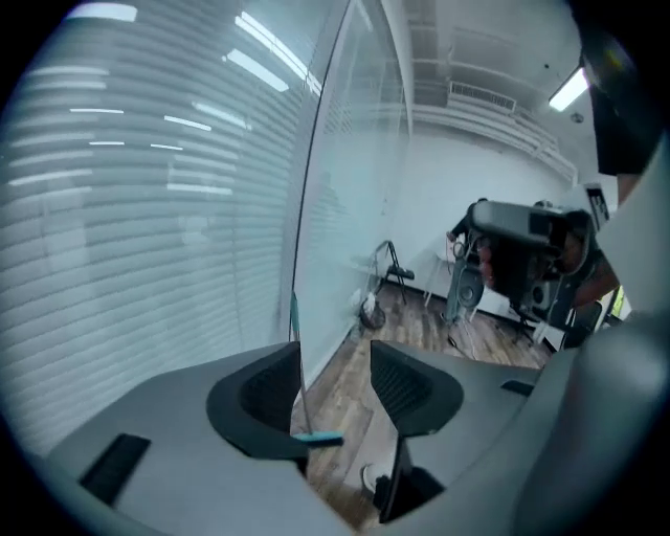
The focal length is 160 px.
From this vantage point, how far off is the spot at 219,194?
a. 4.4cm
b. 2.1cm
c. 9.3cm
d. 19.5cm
d
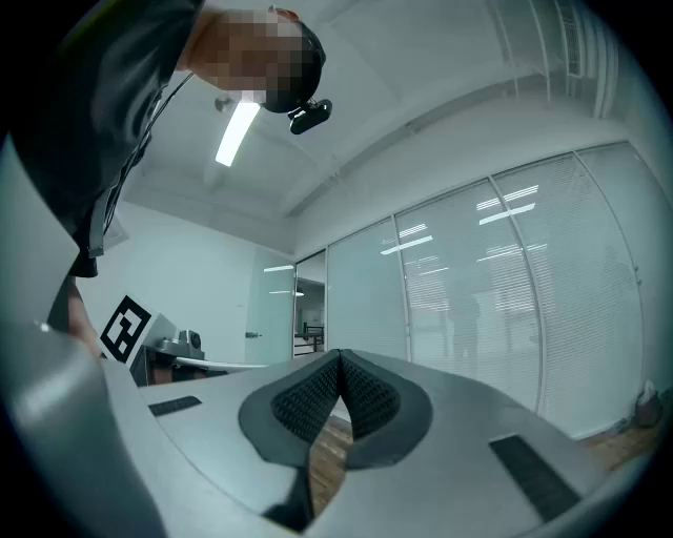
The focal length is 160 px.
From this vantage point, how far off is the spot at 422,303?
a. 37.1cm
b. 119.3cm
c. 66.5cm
b
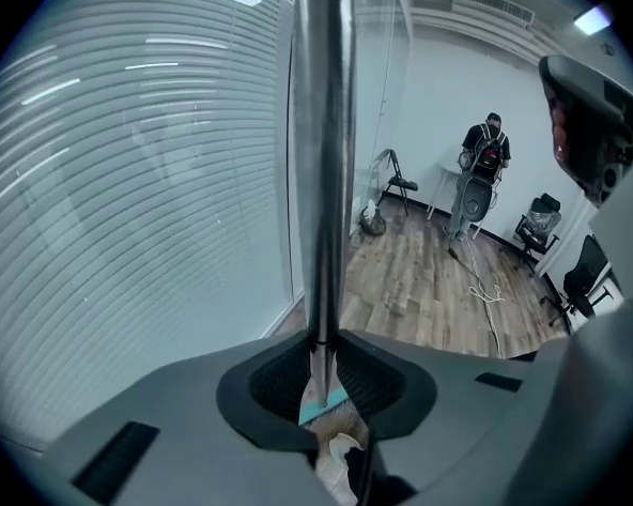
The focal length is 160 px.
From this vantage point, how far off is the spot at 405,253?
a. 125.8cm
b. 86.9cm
a
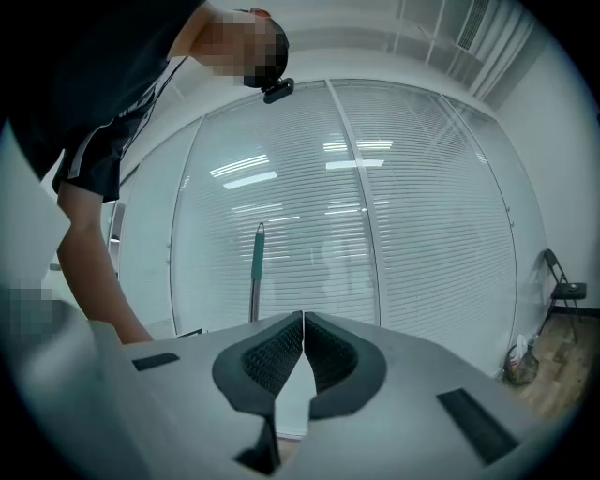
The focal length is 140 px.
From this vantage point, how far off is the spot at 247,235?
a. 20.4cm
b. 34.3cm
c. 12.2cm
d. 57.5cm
d
